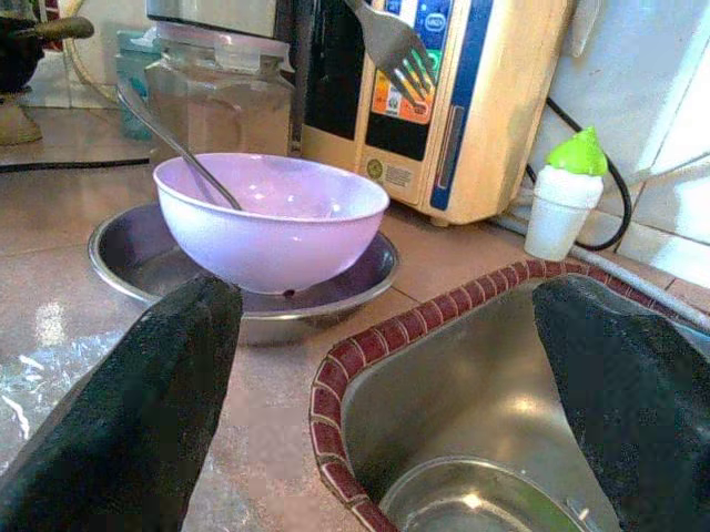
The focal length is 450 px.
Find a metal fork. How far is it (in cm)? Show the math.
Position in the image: (393, 48)
Endpoints: (371, 59), (414, 31)
Apparent size = sqrt((414 - 371)**2 + (59 - 31)**2) = 51 px
Physical size ~ 2.4 cm
Depth = focal length * physical size / apparent size = 450 * 2.4 / 51 = 21.2 cm
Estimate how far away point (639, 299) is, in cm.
36.8
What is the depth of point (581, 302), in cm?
8.4
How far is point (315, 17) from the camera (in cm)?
45.5
